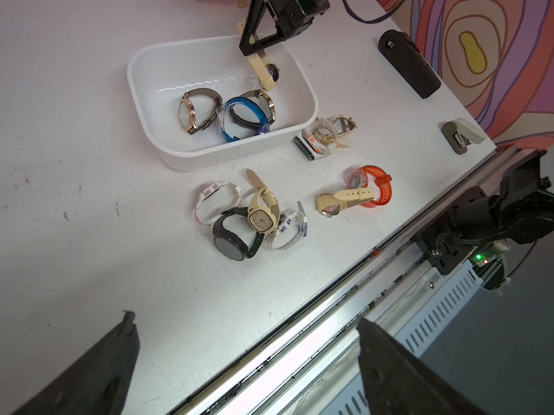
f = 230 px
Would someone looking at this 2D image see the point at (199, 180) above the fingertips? yes
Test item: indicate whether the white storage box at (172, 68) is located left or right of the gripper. left
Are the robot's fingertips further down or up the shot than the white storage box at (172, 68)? down
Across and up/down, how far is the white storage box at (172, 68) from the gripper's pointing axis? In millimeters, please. 103 mm to the left / 101 mm up
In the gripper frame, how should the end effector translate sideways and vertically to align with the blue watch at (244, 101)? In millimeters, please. 1 mm to the right / 59 mm up
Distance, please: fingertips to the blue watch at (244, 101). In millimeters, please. 326 mm
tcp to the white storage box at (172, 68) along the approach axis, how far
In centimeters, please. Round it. 32 cm
